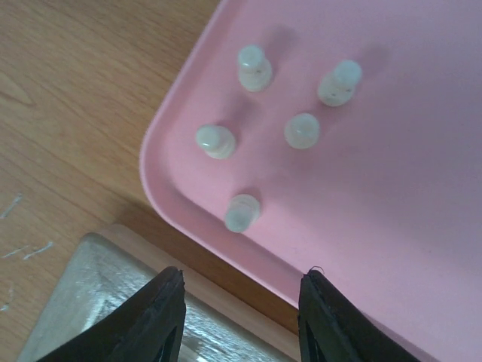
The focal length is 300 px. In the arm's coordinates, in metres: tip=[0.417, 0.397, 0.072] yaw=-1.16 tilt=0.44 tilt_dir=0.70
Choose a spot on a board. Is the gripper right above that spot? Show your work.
Board: pixel (83, 317)
Spot straight below the gripper: (258, 247)
Error right in the image ≈ -0.080 m
Error up in the image ≈ -0.032 m
Image right, in the arm's axes = (cos(yaw), sin(yaw)) = (cos(-1.16), sin(-1.16)) = (0.399, -0.917)
Image up, in the arm's axes = (-sin(yaw), cos(yaw)) = (0.917, 0.399)
Move = error right × image right + error up × image up = -0.080 × (0.399, -0.917) + (-0.032) × (0.917, 0.399) = (-0.061, 0.061) m
New position = tip + move = (0.417, 0.397) + (-0.061, 0.061) = (0.356, 0.458) m
Length of the move = √((-0.061)² + 0.061²) = 0.086 m
Lined up (within 0.02 m)? 0.086 ≥ 0.02, so no
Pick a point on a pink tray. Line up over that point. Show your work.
Pink tray: pixel (399, 196)
Spot straight below the gripper: (258, 247)
Error right in the image ≈ 0.065 m
Error up in the image ≈ 0.026 m
Image right, in the arm's axes = (cos(yaw), sin(yaw)) = (cos(-1.16), sin(-1.16)) = (0.399, -0.917)
Image up, in the arm's axes = (-sin(yaw), cos(yaw)) = (0.917, 0.399)
Move = error right × image right + error up × image up = 0.065 × (0.399, -0.917) + 0.026 × (0.917, 0.399) = (0.050, -0.049) m
New position = tip + move = (0.417, 0.397) + (0.050, -0.049) = (0.467, 0.348) m
Length of the move = √(0.050² + (-0.049)²) = 0.070 m
Lined up before the move (within 0.02 m)? 0.070 ≥ 0.02, so no
